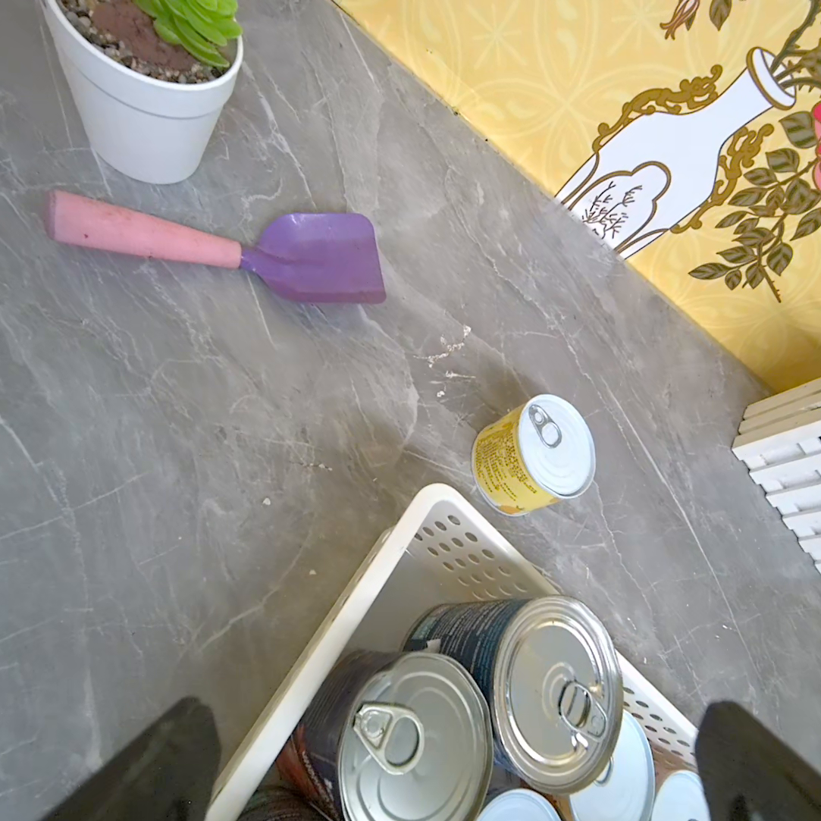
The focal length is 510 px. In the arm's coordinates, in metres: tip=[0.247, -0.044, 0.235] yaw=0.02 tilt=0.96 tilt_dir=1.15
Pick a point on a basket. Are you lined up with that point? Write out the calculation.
Basket: pixel (442, 557)
Going straight down, the gripper lands at: (232, 675)
Error right in the picture ≈ 0.117 m
Error up in the picture ≈ 0.067 m
Picture right, in the arm's axes = (cos(yaw), sin(yaw)) = (cos(0.02), sin(0.02)) = (1.000, 0.020)
Picture up, in the arm's axes = (-sin(yaw), cos(yaw)) = (-0.020, 1.000)
Move = error right · picture right + error up · picture up = 0.117 · (1.000, 0.020) + 0.067 · (-0.020, 1.000) = (0.116, 0.069) m
Goal = tip + move = (0.247, -0.044) + (0.116, 0.069) = (0.363, 0.025) m
Distance to move = √(0.116² + 0.069²) = 0.135 m
Lined up (within 0.02 m)? 0.135 ≥ 0.02, so no
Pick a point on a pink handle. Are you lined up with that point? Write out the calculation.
Pink handle: pixel (83, 222)
Going straight down, the gripper lands at: (232, 675)
Error right in the picture ≈ -0.114 m
Error up in the picture ≈ 0.217 m
Picture right, in the arm's axes = (cos(yaw), sin(yaw)) = (cos(0.02), sin(0.02)) = (1.000, 0.020)
Picture up, in the arm's axes = (-sin(yaw), cos(yaw)) = (-0.020, 1.000)
Move = error right · picture right + error up · picture up = -0.114 · (1.000, 0.020) + 0.217 · (-0.020, 1.000) = (-0.118, 0.215) m
Goal = tip + move = (0.247, -0.044) + (-0.118, 0.215) = (0.129, 0.171) m
Distance to move = √((-0.118)² + 0.215²) = 0.245 m
Lined up (within 0.02 m)? 0.245 ≥ 0.02, so no
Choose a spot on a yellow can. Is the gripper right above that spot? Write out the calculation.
Yellow can: pixel (533, 456)
Going straight down, the gripper lands at: (232, 675)
Error right in the picture ≈ 0.172 m
Error up in the picture ≈ 0.133 m
Picture right, in the arm's axes = (cos(yaw), sin(yaw)) = (cos(0.02), sin(0.02)) = (1.000, 0.020)
Picture up, in the arm's axes = (-sin(yaw), cos(yaw)) = (-0.020, 1.000)
Move = error right · picture right + error up · picture up = 0.172 · (1.000, 0.020) + 0.133 · (-0.020, 1.000) = (0.169, 0.136) m
Goal = tip + move = (0.247, -0.044) + (0.169, 0.136) = (0.416, 0.092) m
Distance to move = √(0.169² + 0.136²) = 0.217 m
Lined up (within 0.02 m)? 0.217 ≥ 0.02, so no
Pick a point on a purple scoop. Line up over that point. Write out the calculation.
Purple scoop: pixel (316, 254)
Going straight down, the gripper lands at: (232, 675)
Error right in the picture ≈ 0.017 m
Error up in the picture ≈ 0.264 m
Picture right, in the arm's axes = (cos(yaw), sin(yaw)) = (cos(0.02), sin(0.02)) = (1.000, 0.020)
Picture up, in the arm's axes = (-sin(yaw), cos(yaw)) = (-0.020, 1.000)
Move = error right · picture right + error up · picture up = 0.017 · (1.000, 0.020) + 0.264 · (-0.020, 1.000) = (0.012, 0.264) m
Goal = tip + move = (0.247, -0.044) + (0.012, 0.264) = (0.259, 0.220) m
Distance to move = √(0.012² + 0.264²) = 0.264 m
Lined up before moving (within 0.02 m)? 0.264 ≥ 0.02, so no
